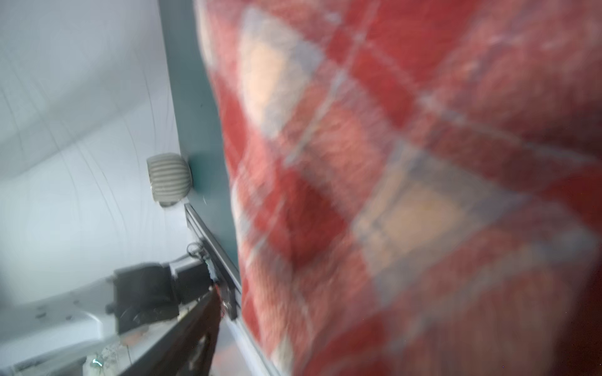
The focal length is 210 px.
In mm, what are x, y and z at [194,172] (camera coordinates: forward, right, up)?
(482, -250, 29)

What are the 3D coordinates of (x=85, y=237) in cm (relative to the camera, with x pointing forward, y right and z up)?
(52.5, -54.4, -12.0)

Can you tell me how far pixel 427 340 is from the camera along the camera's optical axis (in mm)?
71

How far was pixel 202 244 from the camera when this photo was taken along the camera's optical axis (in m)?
0.45

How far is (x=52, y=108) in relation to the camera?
0.45 metres

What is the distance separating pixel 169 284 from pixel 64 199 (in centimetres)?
38.1

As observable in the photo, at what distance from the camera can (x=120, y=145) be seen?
526 millimetres

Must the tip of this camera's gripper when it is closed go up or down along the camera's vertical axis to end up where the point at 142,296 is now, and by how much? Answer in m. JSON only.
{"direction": "down", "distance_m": 0.107}

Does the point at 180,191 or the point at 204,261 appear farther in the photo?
the point at 180,191

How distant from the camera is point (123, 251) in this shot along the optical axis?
579mm

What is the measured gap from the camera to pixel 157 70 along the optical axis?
0.54 metres

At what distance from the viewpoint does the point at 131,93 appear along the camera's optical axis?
517mm

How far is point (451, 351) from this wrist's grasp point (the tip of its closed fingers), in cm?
5.5

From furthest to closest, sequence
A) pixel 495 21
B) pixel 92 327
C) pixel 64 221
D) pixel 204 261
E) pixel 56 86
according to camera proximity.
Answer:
pixel 64 221 > pixel 56 86 > pixel 204 261 > pixel 92 327 > pixel 495 21

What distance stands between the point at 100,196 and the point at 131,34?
1.218 ft

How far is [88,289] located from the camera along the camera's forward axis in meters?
0.30

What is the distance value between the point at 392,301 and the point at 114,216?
707 millimetres

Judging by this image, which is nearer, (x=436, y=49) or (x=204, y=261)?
(x=436, y=49)

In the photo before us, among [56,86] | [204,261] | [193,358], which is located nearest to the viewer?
[193,358]

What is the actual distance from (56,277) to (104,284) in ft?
1.24

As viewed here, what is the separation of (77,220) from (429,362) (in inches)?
28.99

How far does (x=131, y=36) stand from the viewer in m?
0.49

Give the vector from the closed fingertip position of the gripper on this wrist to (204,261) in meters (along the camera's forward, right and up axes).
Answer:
(0.301, -0.186, -0.083)

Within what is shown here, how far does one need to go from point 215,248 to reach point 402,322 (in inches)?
15.28

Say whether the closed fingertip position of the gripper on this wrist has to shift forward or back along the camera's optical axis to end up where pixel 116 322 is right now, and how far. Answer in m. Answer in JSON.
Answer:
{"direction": "forward", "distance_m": 0.210}

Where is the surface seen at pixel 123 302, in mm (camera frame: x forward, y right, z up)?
(307, -263, -160)
